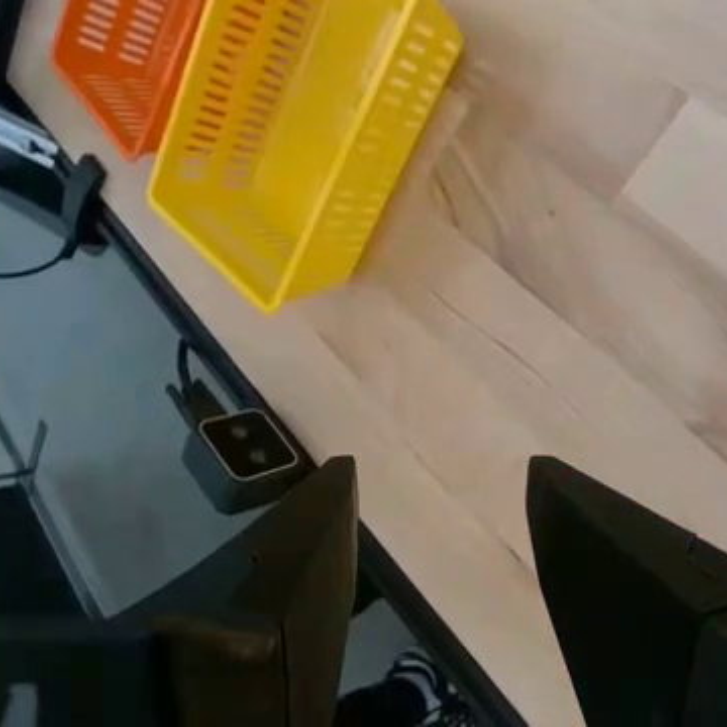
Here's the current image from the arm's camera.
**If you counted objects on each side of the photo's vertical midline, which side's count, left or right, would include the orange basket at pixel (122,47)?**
Left.

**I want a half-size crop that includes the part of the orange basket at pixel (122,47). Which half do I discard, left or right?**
Right.

